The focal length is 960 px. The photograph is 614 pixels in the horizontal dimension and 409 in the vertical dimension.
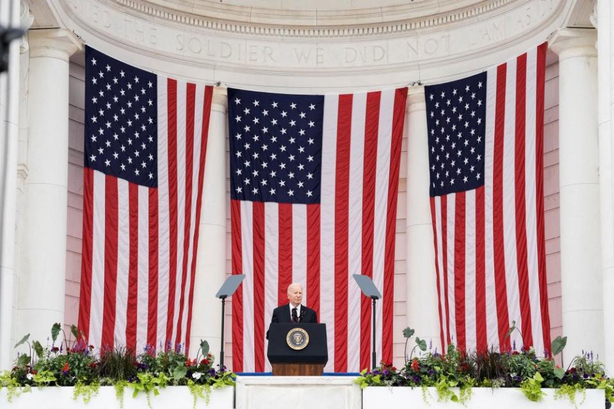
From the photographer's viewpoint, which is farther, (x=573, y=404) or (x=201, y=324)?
(x=201, y=324)

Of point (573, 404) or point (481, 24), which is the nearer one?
point (573, 404)

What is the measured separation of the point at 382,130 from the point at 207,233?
492 centimetres

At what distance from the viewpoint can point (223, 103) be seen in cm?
2375

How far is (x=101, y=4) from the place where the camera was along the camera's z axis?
22.1 meters

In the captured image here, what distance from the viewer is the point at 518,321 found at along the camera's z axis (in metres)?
20.2

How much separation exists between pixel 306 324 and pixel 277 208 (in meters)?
9.20

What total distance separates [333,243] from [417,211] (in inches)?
85.5

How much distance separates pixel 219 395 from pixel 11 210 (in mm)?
5327

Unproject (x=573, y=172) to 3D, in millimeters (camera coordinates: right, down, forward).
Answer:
(5452, -655, 19578)

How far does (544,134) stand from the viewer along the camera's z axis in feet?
72.5

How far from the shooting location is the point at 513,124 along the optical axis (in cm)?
2133

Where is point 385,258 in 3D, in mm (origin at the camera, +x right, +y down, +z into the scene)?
(1865, 1274, 22656)

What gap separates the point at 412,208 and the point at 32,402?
1202 centimetres

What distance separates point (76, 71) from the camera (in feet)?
72.4

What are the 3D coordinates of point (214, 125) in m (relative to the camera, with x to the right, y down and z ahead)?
(-2.27, -1.93, 23.50)

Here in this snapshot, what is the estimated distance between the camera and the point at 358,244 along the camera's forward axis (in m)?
22.8

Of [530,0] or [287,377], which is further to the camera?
[530,0]

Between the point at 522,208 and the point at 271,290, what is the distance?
6132mm

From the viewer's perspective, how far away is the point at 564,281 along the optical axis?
1941cm

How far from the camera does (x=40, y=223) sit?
62.7 ft
